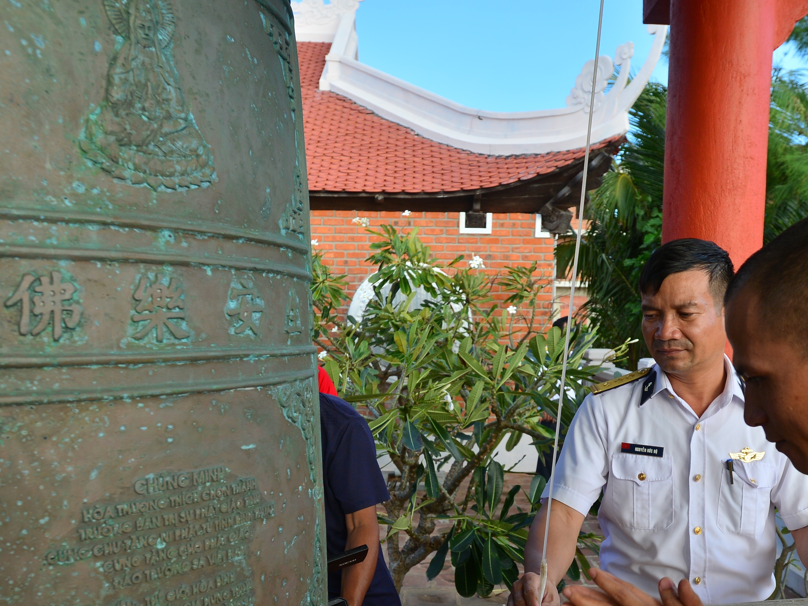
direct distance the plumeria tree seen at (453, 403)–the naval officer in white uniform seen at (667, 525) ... 1.54 meters
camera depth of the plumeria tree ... 4.08 meters
